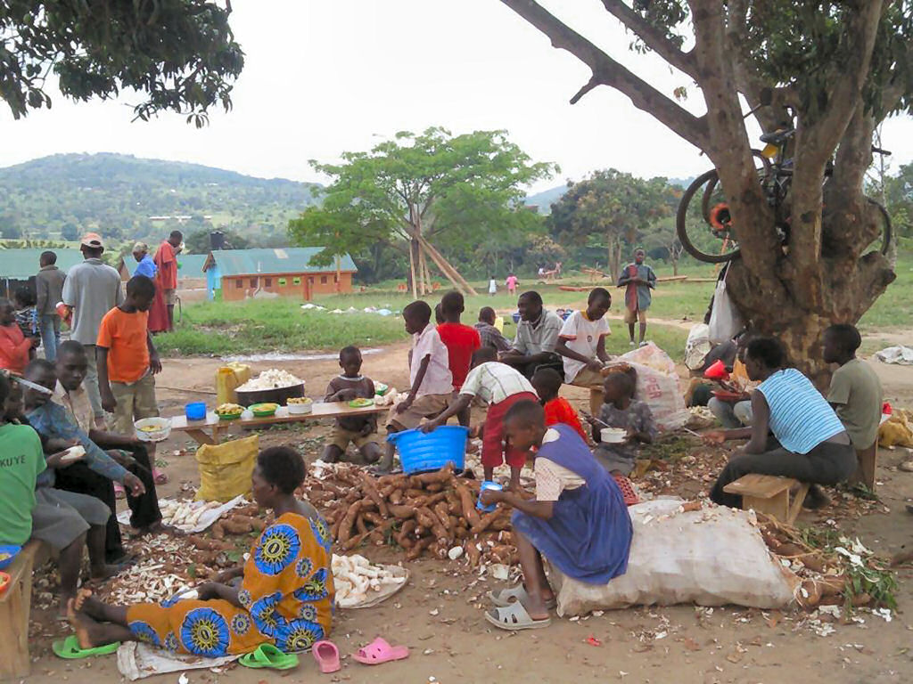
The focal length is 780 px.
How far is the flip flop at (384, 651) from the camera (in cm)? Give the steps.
Opposite edges: (352, 658), (407, 647)
Actual span ~ 25.5 cm
Span in pixels = sqrt((407 - 352)**2 + (658 - 647)**2) = 56 px
Distance from the camera = focal length * actual span / span in pixels = 780 * 25.5 / 56 = 355.2 cm
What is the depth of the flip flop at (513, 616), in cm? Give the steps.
Opposite edges: (493, 626), (549, 618)
Actual span ~ 27.6 cm
Span in pixels = sqrt((549 - 493)**2 + (626 - 618)**2) = 57 px
Distance from the camera = focal length * actual span / span in pixels = 780 * 27.6 / 57 = 377.7 cm
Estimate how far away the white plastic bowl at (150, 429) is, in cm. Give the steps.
Opposite edges: (134, 428), (171, 428)
Actual span ~ 28.4 cm
Span in pixels = 171 - 134 = 37 px
Distance from the camera = focal length * actual span / span in pixels = 780 * 28.4 / 37 = 598.7 cm
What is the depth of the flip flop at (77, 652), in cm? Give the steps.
Opposite edges: (52, 647), (118, 647)
Actual span ~ 31.1 cm
Span in pixels = 118 - 52 = 66 px
Distance from the camera = focal length * actual span / span in pixels = 780 * 31.1 / 66 = 367.5 cm
